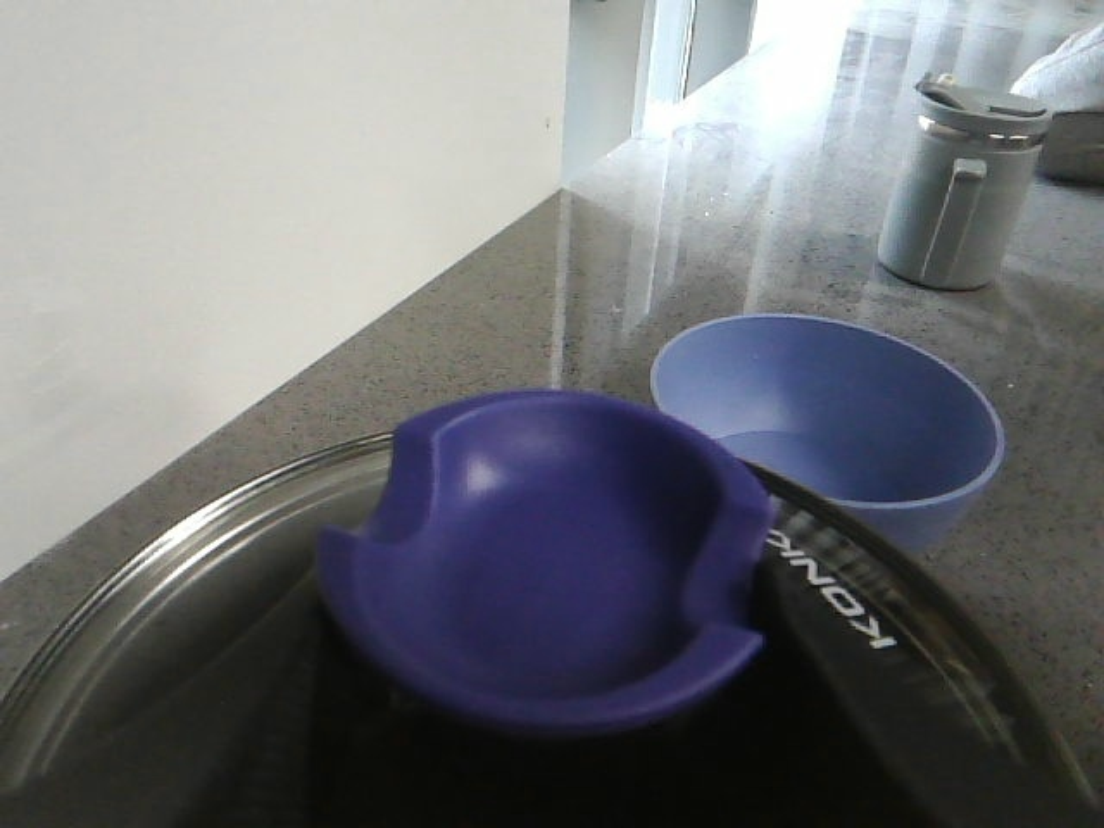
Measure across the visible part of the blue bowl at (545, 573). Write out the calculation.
Actual size ≈ 5.3 cm
Edge pixels: (320, 544), (748, 579)
Apparent size = √((748 − 320)² + (579 − 544)²) = 429 px
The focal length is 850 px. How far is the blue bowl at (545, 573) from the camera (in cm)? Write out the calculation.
Depth = focal length × actual size / apparent size = 850 × 5.3 / 429 = 10.5 cm
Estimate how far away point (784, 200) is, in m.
0.756
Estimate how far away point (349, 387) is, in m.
0.471
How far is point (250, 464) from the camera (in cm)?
40.9
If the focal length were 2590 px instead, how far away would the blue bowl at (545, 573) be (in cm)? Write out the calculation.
Depth = focal length × actual size / apparent size = 2590 × 5.3 / 429 = 32.0 cm
